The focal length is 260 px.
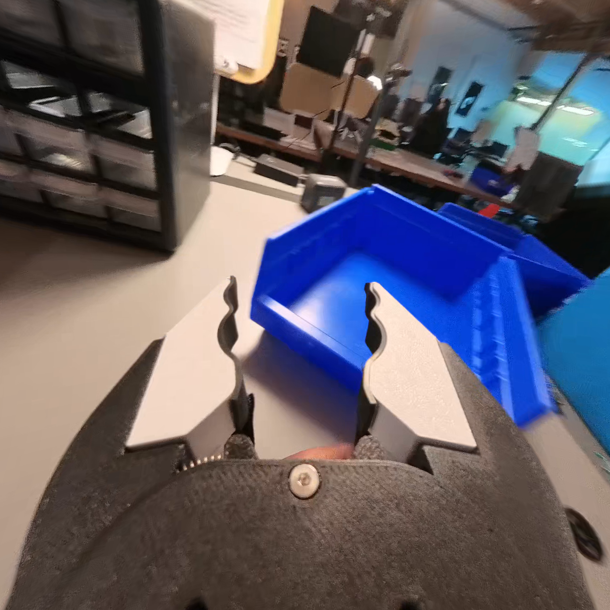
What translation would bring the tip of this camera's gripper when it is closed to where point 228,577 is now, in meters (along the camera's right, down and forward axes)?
(-0.010, 0.057, -0.114)

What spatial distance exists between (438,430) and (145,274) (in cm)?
29.6

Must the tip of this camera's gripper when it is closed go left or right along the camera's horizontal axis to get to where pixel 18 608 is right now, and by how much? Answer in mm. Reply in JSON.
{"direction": "left", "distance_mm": 42}

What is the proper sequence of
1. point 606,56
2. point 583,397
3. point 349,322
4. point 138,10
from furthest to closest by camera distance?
point 606,56
point 583,397
point 349,322
point 138,10

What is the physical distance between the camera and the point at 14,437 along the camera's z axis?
0.153 meters

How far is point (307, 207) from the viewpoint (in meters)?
0.488

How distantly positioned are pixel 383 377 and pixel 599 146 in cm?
741.6

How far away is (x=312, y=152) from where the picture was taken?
62.26 inches

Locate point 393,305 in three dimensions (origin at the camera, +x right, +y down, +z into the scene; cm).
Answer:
(3.8, 0.0, 11.2)

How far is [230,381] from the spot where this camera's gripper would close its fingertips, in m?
0.089

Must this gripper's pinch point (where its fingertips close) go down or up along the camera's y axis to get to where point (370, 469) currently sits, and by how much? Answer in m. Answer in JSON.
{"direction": "down", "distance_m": 0.048}

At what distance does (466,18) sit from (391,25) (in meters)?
3.614

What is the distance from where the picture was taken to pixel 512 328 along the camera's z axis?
0.230 meters

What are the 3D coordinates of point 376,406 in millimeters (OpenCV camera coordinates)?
(19, 28, 70)

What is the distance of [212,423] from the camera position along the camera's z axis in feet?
0.214

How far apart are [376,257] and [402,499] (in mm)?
422

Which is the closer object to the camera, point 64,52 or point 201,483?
point 201,483

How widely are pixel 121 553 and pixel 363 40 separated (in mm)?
1786

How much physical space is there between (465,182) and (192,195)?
2.371m

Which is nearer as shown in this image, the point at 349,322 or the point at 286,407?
the point at 286,407

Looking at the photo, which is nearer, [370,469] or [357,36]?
[370,469]

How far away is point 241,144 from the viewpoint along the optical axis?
5.244 feet

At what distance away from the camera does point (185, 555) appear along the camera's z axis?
0.135ft

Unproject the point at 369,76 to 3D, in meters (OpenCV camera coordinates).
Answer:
(0.474, -1.683, 1.884)

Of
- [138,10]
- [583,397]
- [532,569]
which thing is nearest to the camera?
[532,569]

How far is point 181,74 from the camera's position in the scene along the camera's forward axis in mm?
215

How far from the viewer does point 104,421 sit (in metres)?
0.064
